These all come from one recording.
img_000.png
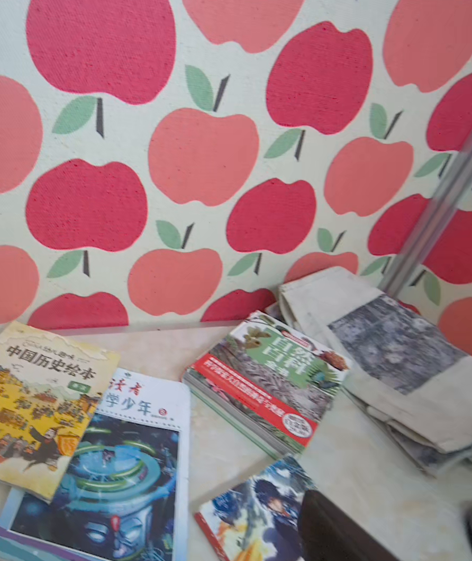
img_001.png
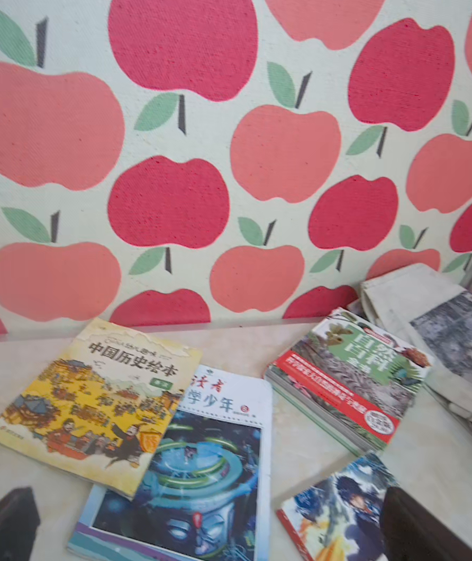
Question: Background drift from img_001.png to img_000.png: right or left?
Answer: left

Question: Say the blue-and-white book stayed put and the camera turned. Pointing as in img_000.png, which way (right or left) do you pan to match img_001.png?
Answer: left

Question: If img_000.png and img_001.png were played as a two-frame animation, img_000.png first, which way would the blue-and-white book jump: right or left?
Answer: right

